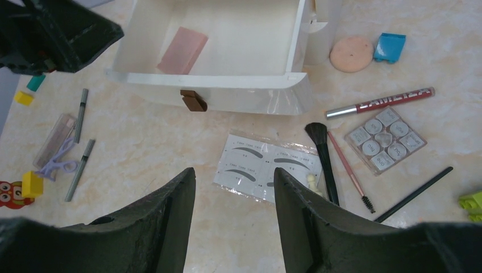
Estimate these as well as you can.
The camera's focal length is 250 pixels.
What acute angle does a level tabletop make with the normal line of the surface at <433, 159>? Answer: 90 deg.
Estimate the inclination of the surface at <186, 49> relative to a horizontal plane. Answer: 3 deg.
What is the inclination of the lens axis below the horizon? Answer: 63 deg.
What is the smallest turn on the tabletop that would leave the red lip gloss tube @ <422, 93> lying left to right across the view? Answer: 6 deg.
